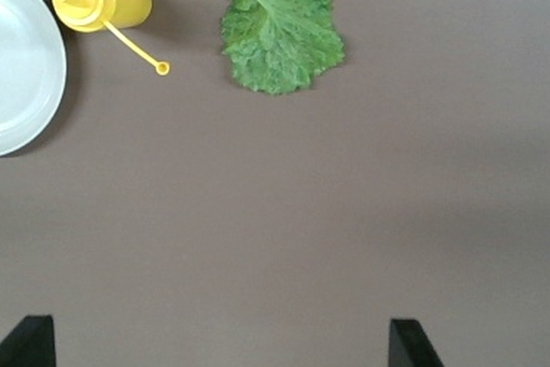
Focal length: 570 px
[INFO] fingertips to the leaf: 16.1 in
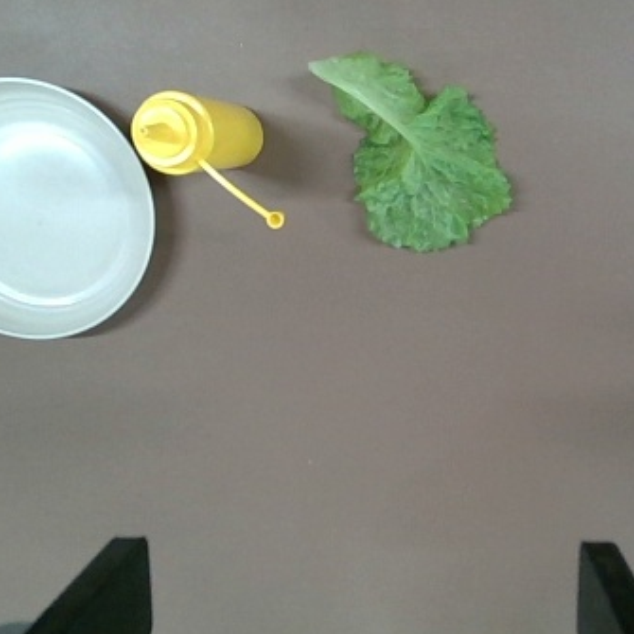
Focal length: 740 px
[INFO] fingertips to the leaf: 16.0 in
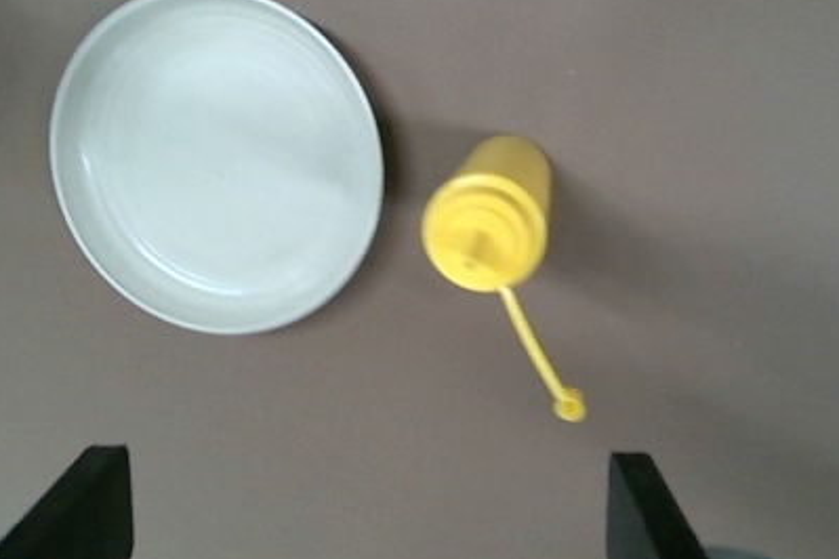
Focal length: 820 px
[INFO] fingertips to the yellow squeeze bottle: 5.8 in
